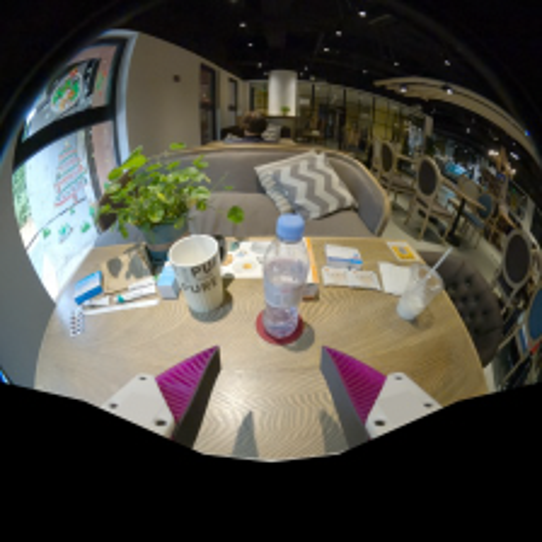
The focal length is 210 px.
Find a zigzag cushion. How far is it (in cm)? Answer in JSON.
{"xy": [310, 185], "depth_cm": 113.3}
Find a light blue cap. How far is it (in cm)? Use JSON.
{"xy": [289, 226], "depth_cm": 22.7}
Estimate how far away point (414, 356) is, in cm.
32.4
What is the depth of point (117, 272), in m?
0.44
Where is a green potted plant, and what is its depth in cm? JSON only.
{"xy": [156, 197], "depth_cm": 38.7}
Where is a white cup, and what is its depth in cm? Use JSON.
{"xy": [197, 281], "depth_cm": 33.6}
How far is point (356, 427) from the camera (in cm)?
6.5
